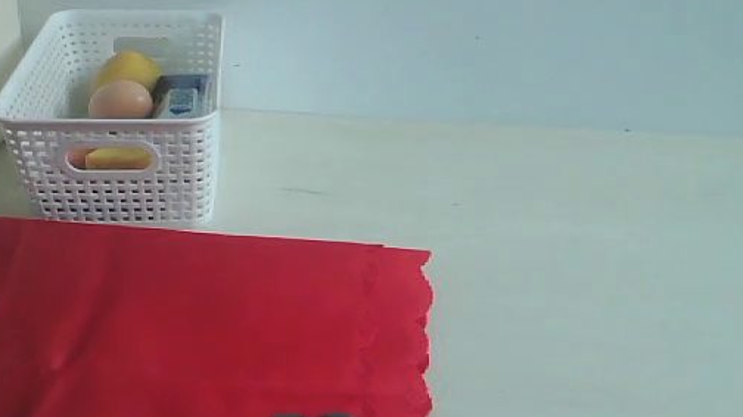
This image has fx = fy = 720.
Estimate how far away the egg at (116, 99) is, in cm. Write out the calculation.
Real size: about 4.9 cm
Opposite edges: (90, 99), (151, 99)
Apparent size = 151 - 90 = 61 px
Distance = focal length * real size / apparent size = 720 * 4.9 / 61 = 57.8 cm
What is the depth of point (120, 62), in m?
0.62
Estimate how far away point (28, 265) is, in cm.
47.2
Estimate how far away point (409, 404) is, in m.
0.39
